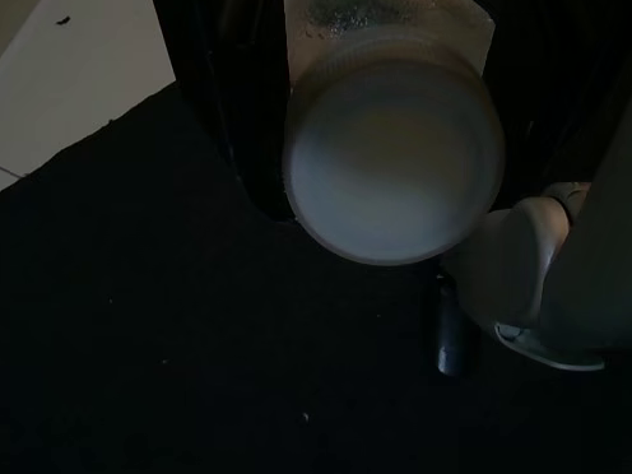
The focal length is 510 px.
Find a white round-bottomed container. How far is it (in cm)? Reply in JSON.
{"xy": [394, 163], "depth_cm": 7.8}
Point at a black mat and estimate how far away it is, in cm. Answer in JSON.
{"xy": [185, 380], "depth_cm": 55.8}
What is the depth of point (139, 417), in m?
0.55
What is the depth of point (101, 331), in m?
0.58
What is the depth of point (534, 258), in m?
0.26
